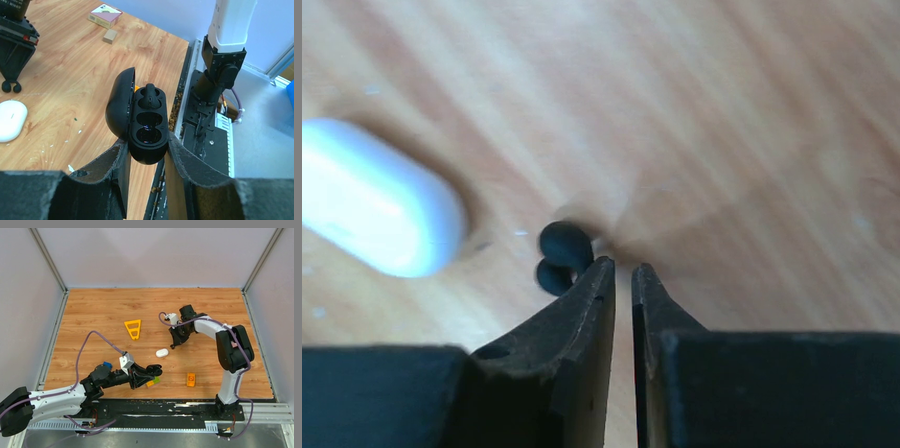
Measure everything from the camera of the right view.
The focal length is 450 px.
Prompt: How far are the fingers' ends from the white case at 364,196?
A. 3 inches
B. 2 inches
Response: A.

